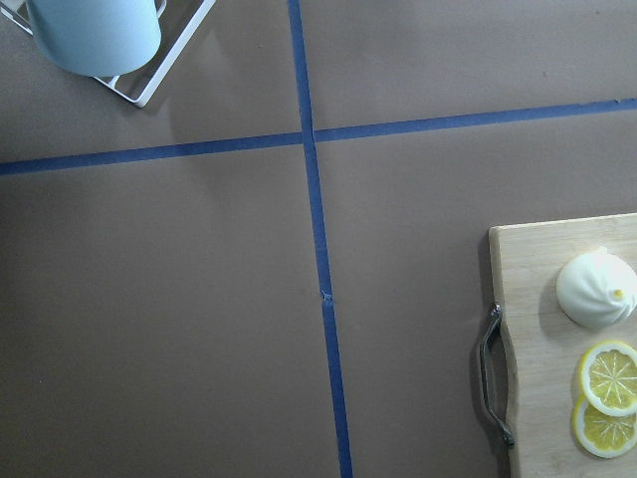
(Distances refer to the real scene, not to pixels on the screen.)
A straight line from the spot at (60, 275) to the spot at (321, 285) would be 212 mm long.
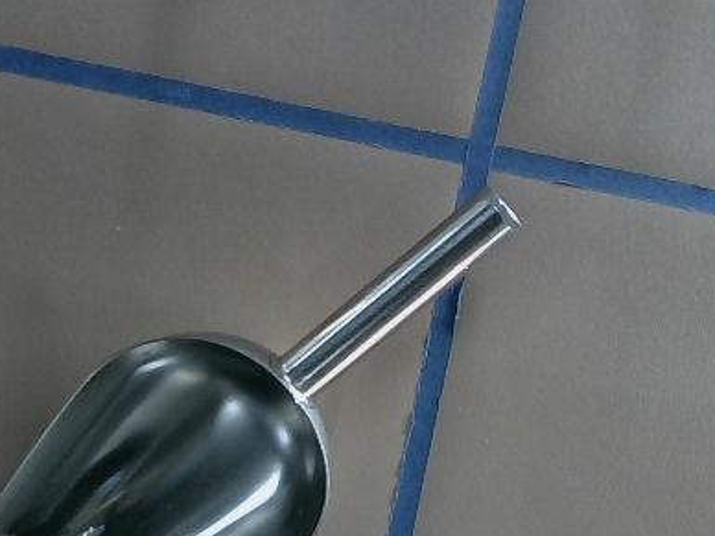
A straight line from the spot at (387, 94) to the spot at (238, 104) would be 59 mm long.
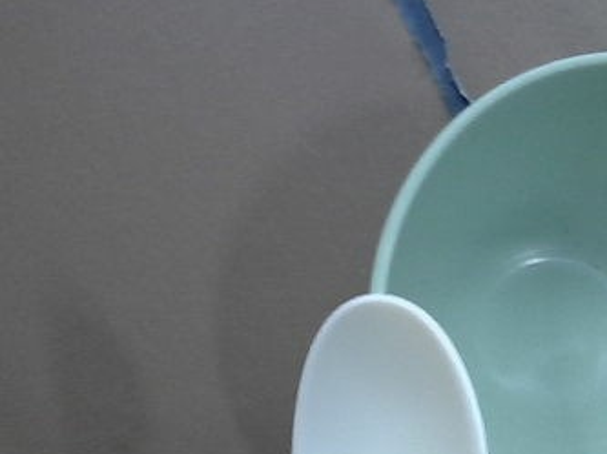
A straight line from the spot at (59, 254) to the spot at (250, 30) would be 88 mm long.
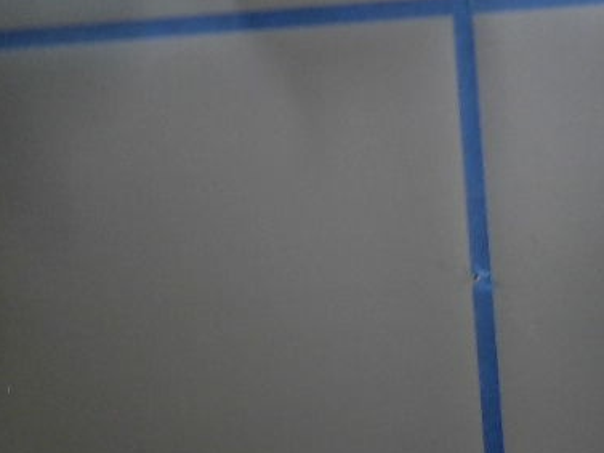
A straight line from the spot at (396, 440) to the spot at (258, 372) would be 76 mm long.
